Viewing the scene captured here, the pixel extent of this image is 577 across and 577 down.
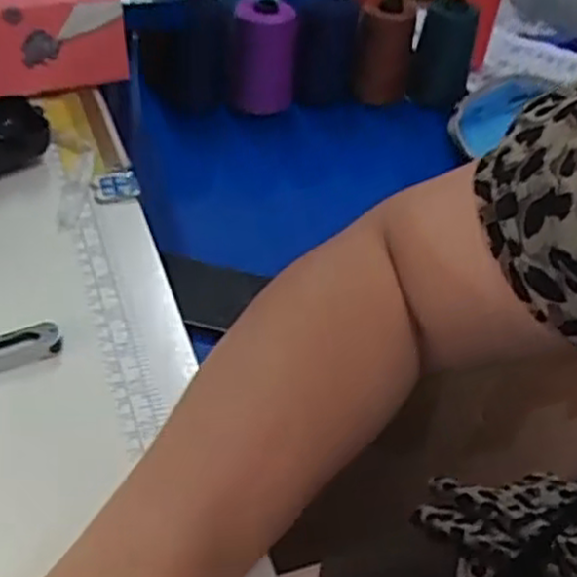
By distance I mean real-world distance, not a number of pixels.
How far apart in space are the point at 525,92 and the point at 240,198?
38.1cm

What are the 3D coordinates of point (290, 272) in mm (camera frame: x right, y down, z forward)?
(1, -8, 362)

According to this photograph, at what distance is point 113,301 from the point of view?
408 mm

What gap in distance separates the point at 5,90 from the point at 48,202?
0.13 metres

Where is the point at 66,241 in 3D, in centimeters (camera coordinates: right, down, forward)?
(-12.8, -2.7, 43.8)

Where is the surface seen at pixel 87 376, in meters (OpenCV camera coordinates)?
(-0.099, 0.043, 0.370)

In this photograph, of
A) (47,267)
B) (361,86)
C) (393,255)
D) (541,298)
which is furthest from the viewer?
(361,86)

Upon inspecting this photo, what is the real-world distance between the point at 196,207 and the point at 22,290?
582mm

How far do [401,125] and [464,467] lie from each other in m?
0.50

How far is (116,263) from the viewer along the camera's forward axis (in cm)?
43.0

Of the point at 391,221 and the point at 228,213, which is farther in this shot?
the point at 228,213

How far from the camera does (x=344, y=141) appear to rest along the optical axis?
1.00 metres

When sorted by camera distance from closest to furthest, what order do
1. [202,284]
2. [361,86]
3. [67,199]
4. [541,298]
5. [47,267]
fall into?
[541,298], [47,267], [67,199], [202,284], [361,86]

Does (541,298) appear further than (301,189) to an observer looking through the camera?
No

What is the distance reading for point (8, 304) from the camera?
39.3 cm

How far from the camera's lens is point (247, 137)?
35.69 inches

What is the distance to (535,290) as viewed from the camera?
0.30 m

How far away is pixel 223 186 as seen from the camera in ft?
3.13

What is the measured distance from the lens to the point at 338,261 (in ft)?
1.16

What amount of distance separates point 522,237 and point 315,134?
0.69 m

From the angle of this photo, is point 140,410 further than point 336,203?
No

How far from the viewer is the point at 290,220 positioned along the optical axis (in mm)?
1053

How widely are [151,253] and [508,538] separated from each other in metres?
0.28
